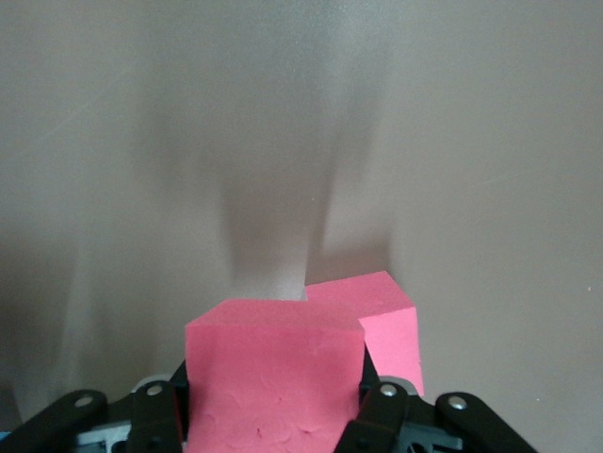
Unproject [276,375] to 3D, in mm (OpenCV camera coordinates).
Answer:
(-9, 46, 117)

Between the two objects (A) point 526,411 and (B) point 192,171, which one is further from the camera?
(A) point 526,411

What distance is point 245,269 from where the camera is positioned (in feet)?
0.83

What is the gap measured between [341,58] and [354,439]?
0.690 ft

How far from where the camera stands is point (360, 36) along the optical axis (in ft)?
0.73

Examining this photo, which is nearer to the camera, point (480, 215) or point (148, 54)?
point (148, 54)

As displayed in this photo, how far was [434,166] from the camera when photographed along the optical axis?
24.7 centimetres

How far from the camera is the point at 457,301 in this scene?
10.70 inches

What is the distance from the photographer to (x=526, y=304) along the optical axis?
27.7 centimetres

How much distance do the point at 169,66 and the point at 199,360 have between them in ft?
0.59

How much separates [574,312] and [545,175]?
0.11 m

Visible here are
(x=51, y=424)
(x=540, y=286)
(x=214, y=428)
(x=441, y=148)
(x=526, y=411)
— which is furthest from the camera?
(x=526, y=411)

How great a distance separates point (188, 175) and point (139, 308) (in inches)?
3.93

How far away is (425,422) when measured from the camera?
0.11 metres

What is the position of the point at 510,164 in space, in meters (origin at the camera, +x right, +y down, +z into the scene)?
(0.142, -0.045, 0.251)

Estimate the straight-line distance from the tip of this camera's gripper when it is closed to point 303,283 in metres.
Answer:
0.10

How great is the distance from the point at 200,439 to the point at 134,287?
158 mm

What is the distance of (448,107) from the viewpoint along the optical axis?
23.8cm

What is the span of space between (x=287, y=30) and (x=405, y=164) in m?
0.11

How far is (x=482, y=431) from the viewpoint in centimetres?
9.4

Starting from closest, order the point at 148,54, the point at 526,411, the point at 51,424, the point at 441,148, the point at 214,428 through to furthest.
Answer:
the point at 51,424 → the point at 214,428 → the point at 148,54 → the point at 441,148 → the point at 526,411

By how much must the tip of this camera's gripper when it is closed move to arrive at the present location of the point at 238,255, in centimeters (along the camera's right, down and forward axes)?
(-3.5, -4.5, 8.6)

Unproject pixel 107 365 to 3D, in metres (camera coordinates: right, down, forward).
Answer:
(-0.142, 0.097, 0.261)

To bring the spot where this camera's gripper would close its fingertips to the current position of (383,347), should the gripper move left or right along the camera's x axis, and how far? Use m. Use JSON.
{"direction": "right", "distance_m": 0.055}

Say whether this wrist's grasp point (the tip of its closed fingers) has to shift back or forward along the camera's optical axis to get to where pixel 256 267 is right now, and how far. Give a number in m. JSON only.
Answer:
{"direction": "forward", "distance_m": 0.089}

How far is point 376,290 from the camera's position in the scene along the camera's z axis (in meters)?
0.23
